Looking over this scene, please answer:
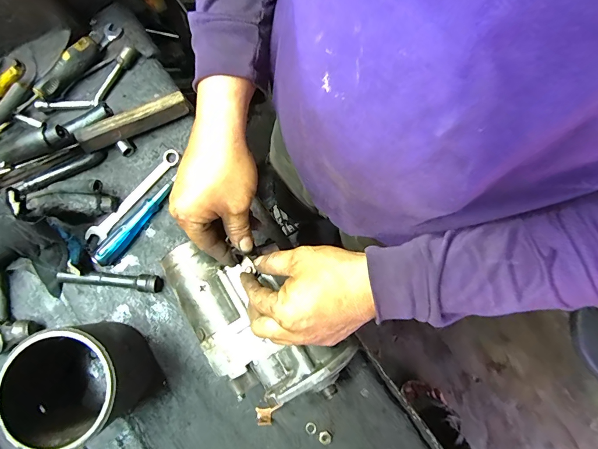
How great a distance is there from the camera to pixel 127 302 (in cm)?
43.7

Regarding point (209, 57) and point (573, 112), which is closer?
point (573, 112)

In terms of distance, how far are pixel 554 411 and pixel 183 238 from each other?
146.5 cm

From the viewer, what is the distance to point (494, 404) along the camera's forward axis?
124.5 centimetres

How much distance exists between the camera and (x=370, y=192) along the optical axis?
0.293 metres

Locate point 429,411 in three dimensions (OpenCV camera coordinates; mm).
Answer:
(414, 605, 1185)

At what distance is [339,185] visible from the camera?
312mm

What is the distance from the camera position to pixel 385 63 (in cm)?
22.3

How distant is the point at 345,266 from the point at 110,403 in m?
0.249

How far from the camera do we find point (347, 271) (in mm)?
303

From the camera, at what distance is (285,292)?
30.3 centimetres

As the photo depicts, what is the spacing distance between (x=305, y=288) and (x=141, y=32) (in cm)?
46.9

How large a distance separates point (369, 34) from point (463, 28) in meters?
0.054

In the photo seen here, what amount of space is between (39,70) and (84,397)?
439mm

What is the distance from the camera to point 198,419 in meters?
0.422

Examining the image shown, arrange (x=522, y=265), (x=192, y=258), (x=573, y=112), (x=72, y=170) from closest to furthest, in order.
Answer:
(x=573, y=112) < (x=522, y=265) < (x=192, y=258) < (x=72, y=170)

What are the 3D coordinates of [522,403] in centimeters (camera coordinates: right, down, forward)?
(72.7, 59.2, 124.6)

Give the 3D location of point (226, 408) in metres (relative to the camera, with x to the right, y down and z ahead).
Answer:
(-0.093, 0.231, 0.433)

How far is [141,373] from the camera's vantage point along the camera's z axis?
0.415m

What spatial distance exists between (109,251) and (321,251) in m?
0.285

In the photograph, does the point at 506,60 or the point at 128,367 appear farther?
the point at 128,367

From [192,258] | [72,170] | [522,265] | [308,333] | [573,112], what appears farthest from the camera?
[72,170]

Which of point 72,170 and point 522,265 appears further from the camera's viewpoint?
point 72,170
